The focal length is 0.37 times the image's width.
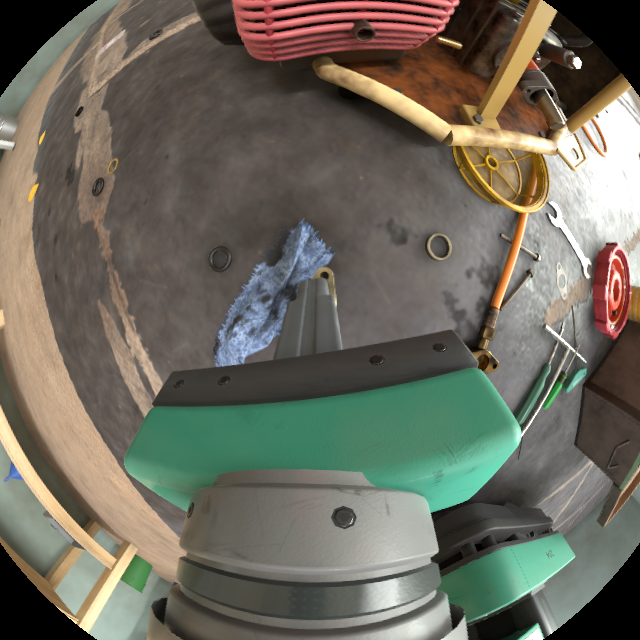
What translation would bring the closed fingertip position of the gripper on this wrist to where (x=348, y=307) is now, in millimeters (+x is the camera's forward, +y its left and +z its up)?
(61, -34, -8)

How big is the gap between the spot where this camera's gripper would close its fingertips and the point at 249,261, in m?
0.10

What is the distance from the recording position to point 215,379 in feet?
0.24

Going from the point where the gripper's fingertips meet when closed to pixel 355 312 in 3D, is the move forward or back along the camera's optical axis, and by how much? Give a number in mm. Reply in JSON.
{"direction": "forward", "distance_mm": 62}

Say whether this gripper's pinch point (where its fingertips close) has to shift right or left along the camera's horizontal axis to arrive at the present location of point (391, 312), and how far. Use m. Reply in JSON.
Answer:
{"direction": "right", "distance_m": 0.081}

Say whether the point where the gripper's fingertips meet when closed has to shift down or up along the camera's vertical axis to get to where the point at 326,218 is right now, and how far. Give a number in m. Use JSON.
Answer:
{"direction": "up", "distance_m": 0.084}

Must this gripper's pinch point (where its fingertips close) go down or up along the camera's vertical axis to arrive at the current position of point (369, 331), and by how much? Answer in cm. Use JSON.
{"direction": "down", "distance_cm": 3.4}

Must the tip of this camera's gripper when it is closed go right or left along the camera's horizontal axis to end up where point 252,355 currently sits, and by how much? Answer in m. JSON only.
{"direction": "left", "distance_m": 0.074}

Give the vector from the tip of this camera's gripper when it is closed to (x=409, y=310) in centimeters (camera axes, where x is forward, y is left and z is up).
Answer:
(5.8, -10.1, -1.1)

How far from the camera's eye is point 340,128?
0.672 ft

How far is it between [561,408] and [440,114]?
0.53 metres

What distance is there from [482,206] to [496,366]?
7.72 inches

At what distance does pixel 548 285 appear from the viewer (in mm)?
223

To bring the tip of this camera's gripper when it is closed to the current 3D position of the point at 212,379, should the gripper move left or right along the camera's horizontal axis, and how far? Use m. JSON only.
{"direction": "left", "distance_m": 0.034}

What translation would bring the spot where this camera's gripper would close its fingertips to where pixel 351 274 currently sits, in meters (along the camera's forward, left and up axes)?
(0.054, -0.037, 0.026)

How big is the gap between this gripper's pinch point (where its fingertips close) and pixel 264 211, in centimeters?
11.9

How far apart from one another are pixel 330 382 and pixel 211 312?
0.23 metres

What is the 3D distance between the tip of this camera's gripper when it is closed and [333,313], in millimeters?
66

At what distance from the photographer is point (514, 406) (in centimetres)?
26.1

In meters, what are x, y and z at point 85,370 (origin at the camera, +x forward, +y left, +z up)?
(0.295, 0.470, -0.101)
